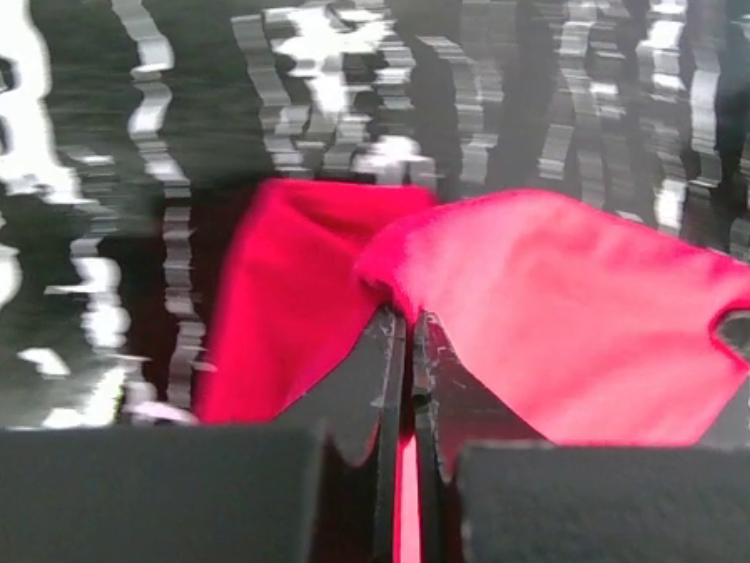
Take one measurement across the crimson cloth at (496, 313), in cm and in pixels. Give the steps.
Physical size: about 18.9 cm
Endpoints: (220, 297), (714, 326)
Apparent size = sqrt((714 - 220)^2 + (326 - 297)^2) = 495 px
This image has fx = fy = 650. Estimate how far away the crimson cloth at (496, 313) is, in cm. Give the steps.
Depth = focal length * physical size / apparent size = 650 * 18.9 / 495 = 24.8 cm
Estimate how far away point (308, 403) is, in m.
0.090
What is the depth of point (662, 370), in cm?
25.6
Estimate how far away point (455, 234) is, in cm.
19.5
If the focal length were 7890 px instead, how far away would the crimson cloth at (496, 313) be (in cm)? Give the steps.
Depth = focal length * physical size / apparent size = 7890 * 18.9 / 495 = 301.3 cm
